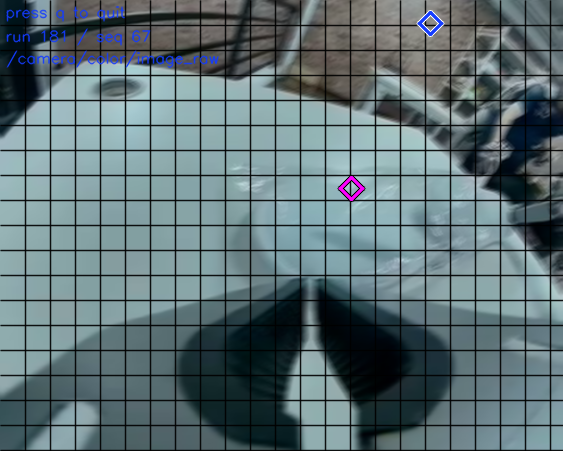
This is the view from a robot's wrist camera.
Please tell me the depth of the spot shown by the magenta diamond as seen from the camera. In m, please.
0.23 m
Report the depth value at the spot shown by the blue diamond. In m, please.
1.58 m
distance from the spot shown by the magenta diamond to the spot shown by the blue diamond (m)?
3.28 m
